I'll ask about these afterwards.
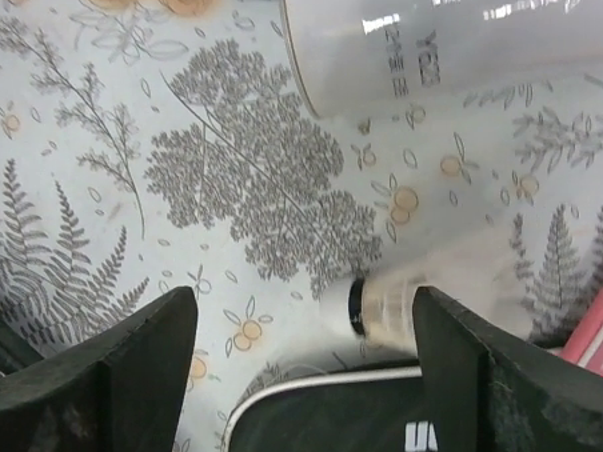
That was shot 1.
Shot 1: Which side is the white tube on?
Right.

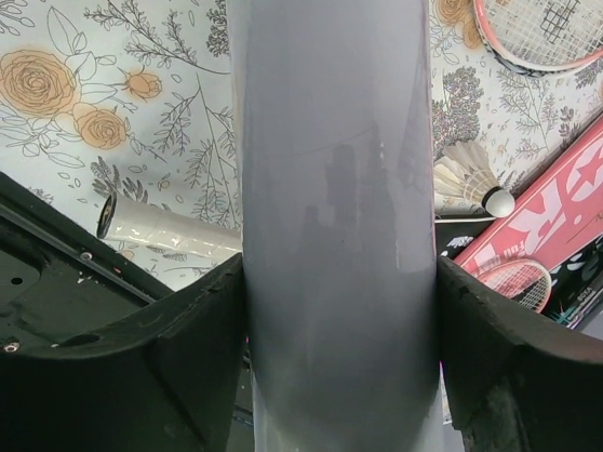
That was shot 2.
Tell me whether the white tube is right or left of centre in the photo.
Left.

